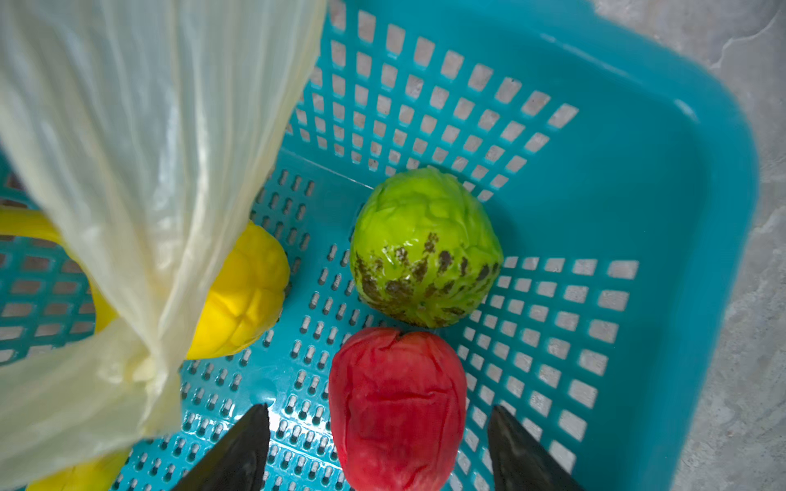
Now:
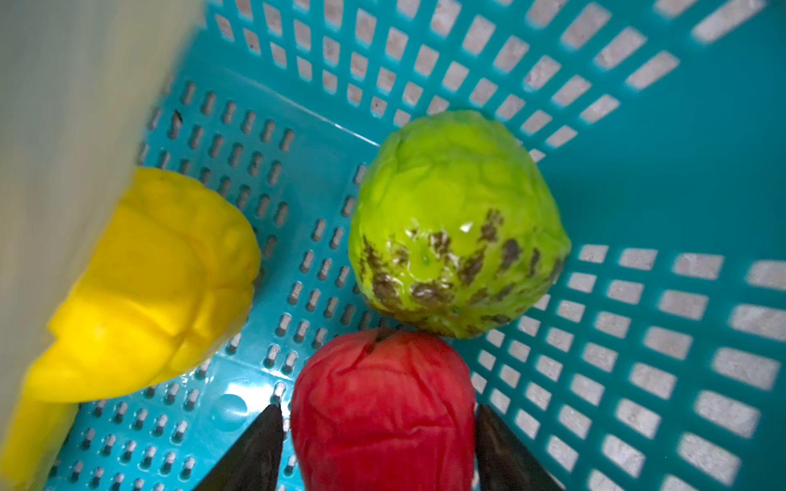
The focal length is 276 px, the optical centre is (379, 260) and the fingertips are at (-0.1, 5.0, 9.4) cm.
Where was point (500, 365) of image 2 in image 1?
[471, 354]
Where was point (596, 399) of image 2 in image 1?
[527, 367]
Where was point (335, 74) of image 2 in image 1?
[342, 145]
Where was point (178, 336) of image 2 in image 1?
[238, 317]
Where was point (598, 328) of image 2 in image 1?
[531, 317]
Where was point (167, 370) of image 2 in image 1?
[228, 343]
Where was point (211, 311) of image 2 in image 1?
[258, 303]
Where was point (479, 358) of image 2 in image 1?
[458, 351]
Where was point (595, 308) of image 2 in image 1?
[529, 303]
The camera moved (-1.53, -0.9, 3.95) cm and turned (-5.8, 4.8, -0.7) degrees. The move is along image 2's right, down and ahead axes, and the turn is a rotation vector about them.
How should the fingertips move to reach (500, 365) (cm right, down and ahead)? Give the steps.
In image 1: (471, 354)
Lens distortion: small
Corrected for the turn = (471, 354) rotated by (5.8, -4.8, 0.7) degrees = (443, 323)
Shift in x = 443 - 500 = -57 px
Pixels from centre = 443 - 379 = 64 px
Depth = (focal length × move right - pixels from centre × move ahead) / shift = (276 × (-1.53) - 64 × 3.95) / (-57) = (-422.28 - 252.8) / (-57) = -675.08 / (-57) = 11.8 cm
Right of the camera ≈ 5.2 cm
Down from the camera ≈ 4.2 cm
Offset = (right, down, depth) - fingertips = (5.2, 4.2, 11.8) - (-0.1, 5.0, 9.4) = (5.3, -0.8, 2.4) cm
Would closing now pinch that exact spot? no
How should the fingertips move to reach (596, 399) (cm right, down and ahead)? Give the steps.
In image 1: (527, 367)
Lens distortion: small
Corrected for the turn = (527, 367) rotated by (5.8, -4.8, 0.7) degrees = (493, 334)
Shift in x = 493 - 596 = -103 px
Pixels from centre = 493 - 379 = 114 px
Depth = (focal length × move right - pixels from centre × move ahead) / shift = (276 × (-1.53) - 114 × 3.95) / (-103) = (-422.28 - 450.3) / (-103) = -872.58 / (-103) = 8.5 cm
Right of the camera ≈ 6.7 cm
Down from the camera ≈ 4.0 cm
Offset = (right, down, depth) - fingertips = (6.7, 4.0, 8.5) - (-0.1, 5.0, 9.4) = (6.8, -1.0, -0.9) cm
Would closing now pinch that exact spot? no
